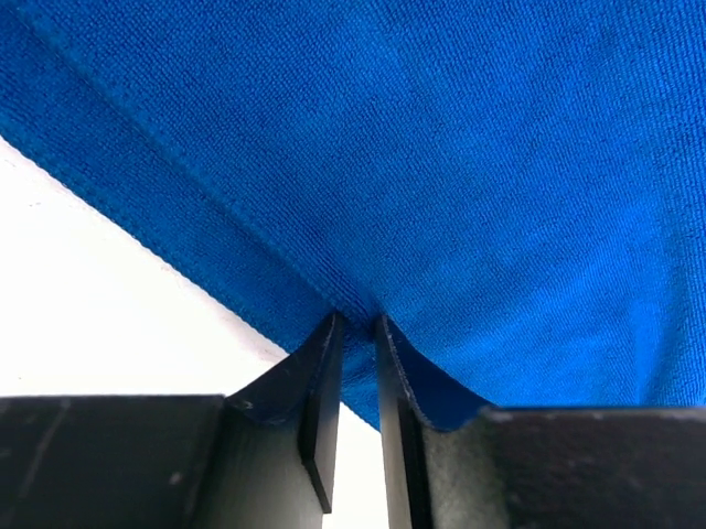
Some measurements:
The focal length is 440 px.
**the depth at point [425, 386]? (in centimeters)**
8.7

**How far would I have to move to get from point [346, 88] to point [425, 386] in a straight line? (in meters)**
0.076

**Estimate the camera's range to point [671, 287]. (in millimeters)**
162

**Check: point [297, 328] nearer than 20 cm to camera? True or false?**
true

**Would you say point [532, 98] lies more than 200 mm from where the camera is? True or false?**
false

